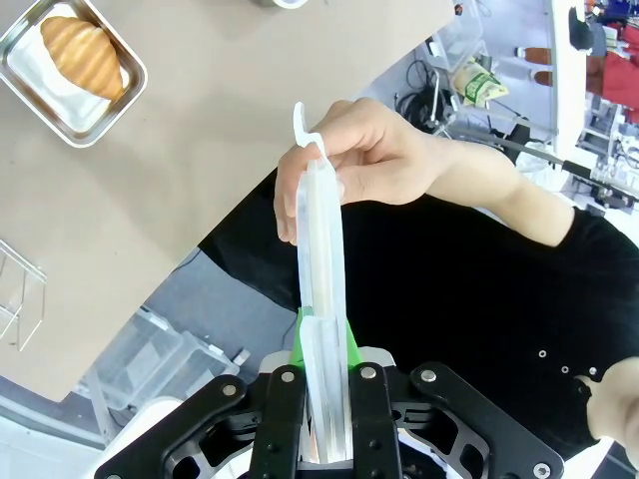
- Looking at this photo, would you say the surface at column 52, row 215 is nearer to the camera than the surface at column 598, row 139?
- yes
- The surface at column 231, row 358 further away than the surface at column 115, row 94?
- yes
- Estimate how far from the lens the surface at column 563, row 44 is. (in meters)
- 1.25 m
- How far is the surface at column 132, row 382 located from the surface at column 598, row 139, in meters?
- 4.26 m
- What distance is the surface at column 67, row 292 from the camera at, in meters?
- 0.45 m
